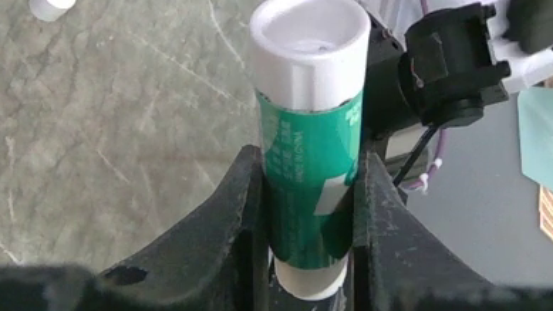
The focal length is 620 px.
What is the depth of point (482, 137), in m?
0.732
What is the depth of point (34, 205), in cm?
33.2
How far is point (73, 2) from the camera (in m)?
0.366
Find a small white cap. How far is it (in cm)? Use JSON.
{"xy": [51, 0], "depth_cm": 35.5}
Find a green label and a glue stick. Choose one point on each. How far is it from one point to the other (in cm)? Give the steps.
Green label: pixel (310, 141), depth: about 10.5 cm
Glue stick: pixel (310, 24), depth: about 10.2 cm
Difference in the image plane: about 2.0 cm
Depth difference = 10.5 - 10.2 = 0.3 cm
Straight-line distance = sqrt(difference in the image plane^2 + depth difference^2) = sqrt(2.0^2 + 0.3^2) = 2.0 cm
